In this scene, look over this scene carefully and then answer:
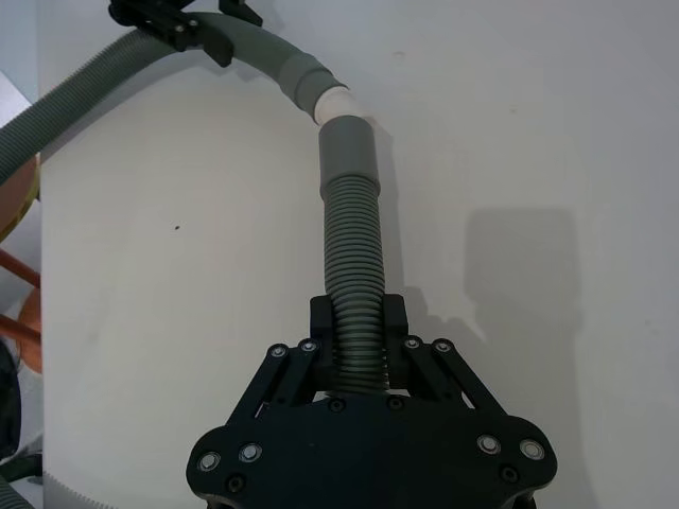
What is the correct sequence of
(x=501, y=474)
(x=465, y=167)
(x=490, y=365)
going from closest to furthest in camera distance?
(x=501, y=474), (x=490, y=365), (x=465, y=167)

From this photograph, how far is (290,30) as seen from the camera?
12.61 inches

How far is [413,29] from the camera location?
29.0 cm

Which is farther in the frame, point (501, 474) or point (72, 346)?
point (72, 346)

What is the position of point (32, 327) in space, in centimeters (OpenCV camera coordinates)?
(-92.1, 21.7, 122.9)

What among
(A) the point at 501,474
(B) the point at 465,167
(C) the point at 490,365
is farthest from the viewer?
(B) the point at 465,167

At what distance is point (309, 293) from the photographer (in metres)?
0.20

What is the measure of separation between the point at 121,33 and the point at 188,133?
0.13m

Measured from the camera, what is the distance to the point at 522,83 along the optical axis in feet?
0.81

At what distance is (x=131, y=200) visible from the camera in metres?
0.26

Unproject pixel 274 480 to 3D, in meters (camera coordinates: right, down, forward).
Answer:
(-0.016, 0.053, 0.096)

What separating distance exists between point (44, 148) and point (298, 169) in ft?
0.63

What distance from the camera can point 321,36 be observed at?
1.011ft

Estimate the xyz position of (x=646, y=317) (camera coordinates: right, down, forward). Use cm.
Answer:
(12.8, 2.7, 17.3)

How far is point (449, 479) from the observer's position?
0.09 m

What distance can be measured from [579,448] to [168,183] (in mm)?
253

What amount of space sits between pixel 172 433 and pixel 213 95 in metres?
0.21

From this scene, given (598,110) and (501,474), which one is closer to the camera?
(501,474)

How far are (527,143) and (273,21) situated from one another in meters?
0.23

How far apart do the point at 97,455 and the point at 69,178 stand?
180 mm

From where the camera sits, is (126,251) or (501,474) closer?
(501,474)

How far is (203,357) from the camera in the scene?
19.7cm

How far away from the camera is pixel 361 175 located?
0.609 feet
